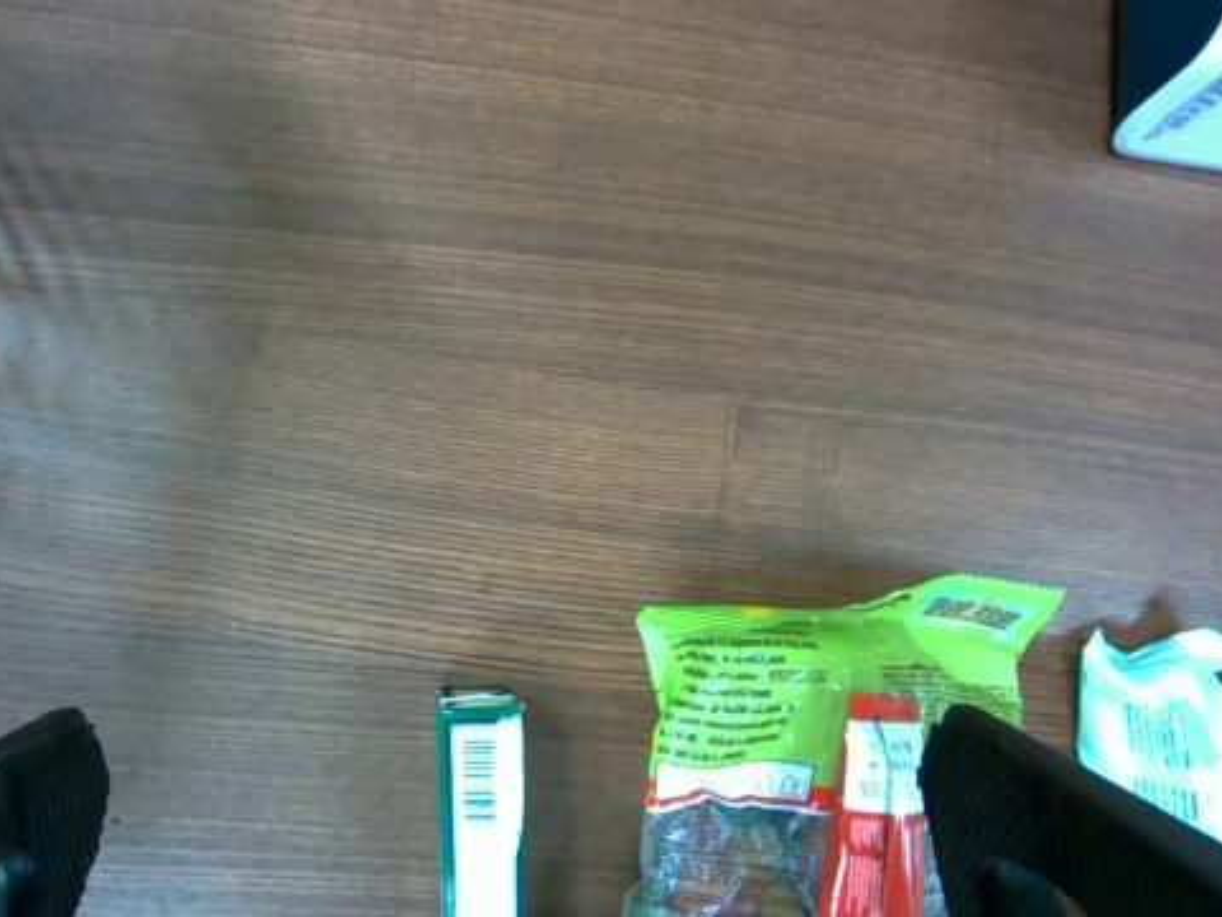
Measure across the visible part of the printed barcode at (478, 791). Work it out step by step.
Real span ≈ 2.3 cm
Opposite edges: (478, 739), (478, 821)
Span in pixels = 821 - 739 = 82 px
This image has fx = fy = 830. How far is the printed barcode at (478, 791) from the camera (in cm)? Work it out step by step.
Depth = focal length * real span / span in pixels = 830 * 2.3 / 82 = 23.3 cm
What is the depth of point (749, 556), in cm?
28.3
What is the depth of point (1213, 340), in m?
0.312
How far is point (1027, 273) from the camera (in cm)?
30.7
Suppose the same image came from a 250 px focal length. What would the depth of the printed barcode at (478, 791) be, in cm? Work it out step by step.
Depth = focal length * real span / span in pixels = 250 * 2.3 / 82 = 7.0 cm
